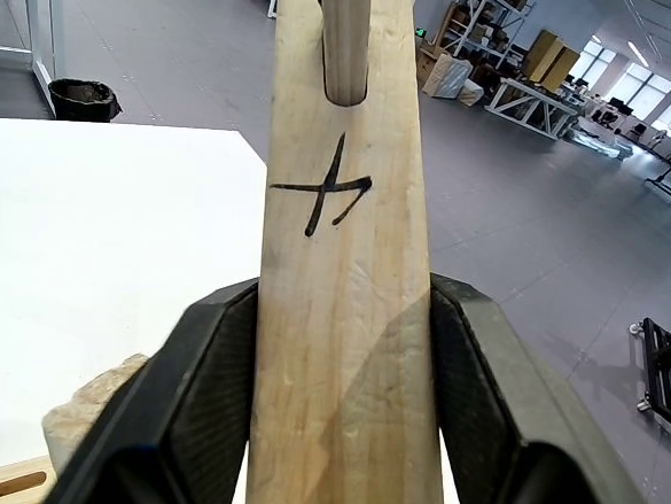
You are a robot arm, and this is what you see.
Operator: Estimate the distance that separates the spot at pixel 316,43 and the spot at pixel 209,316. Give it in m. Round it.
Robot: 0.08 m
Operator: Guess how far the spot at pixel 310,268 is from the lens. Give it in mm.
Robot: 83 mm
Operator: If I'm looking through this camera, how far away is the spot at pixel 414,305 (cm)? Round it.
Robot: 8 cm
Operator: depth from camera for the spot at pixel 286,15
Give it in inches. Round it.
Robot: 4 in
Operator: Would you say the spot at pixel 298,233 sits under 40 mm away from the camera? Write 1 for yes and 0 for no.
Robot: 0
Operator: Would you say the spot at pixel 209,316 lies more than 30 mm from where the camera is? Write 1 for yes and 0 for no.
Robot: 1
